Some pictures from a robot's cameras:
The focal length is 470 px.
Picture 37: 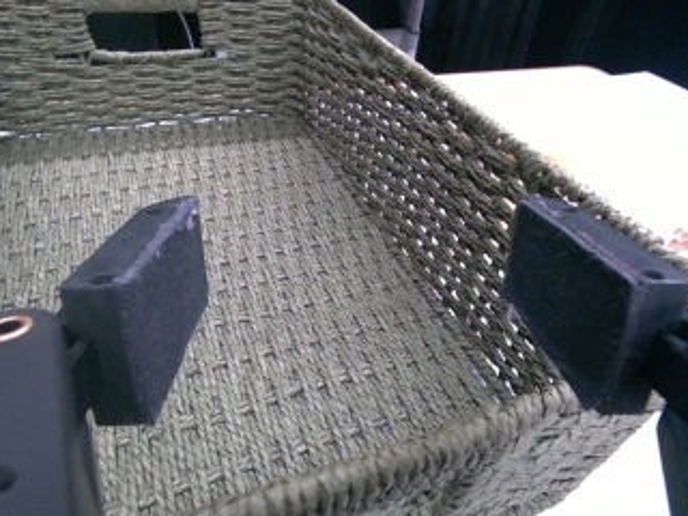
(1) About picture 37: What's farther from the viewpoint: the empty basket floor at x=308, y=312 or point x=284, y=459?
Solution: the empty basket floor at x=308, y=312
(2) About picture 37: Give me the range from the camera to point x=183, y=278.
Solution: 0.095 m
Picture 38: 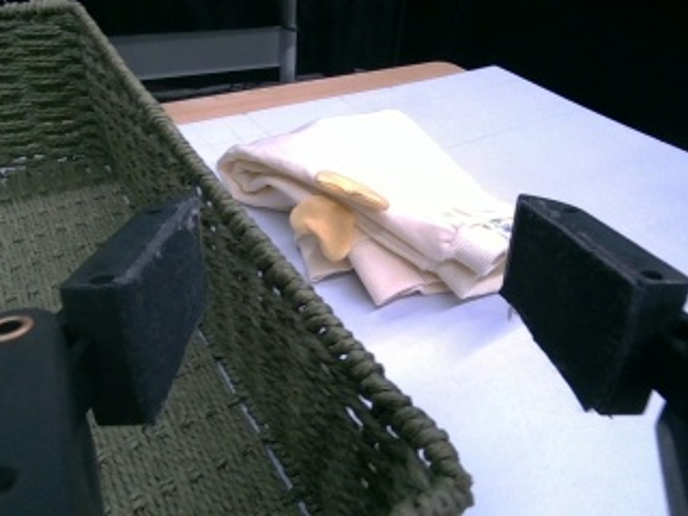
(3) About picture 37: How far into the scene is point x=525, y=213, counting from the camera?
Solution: 0.100 m
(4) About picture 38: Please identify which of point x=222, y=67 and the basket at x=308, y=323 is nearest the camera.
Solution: the basket at x=308, y=323
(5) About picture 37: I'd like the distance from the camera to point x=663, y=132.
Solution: 0.529 m
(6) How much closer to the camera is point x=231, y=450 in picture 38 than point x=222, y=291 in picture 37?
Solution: 0.061 m
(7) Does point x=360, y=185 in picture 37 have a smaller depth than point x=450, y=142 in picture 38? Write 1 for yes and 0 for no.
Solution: 1
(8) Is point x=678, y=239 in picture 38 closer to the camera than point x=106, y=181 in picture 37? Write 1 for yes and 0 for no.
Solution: 0
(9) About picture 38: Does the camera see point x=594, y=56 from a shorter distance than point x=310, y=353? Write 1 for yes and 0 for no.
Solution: 0
